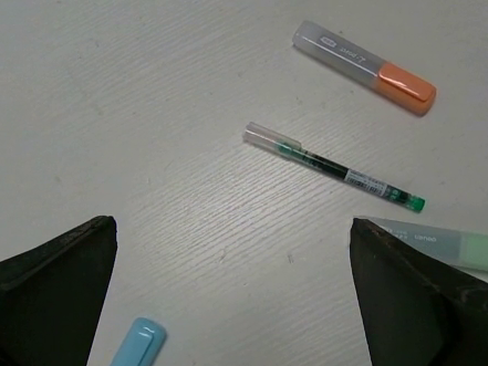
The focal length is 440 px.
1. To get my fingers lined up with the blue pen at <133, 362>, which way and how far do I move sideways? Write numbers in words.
left seven centimetres
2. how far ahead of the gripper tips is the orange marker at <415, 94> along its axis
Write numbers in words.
seventeen centimetres
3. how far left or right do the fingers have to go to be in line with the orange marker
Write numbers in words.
right thirteen centimetres
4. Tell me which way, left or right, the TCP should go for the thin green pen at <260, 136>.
right
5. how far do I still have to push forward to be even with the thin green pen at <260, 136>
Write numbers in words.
sixteen centimetres
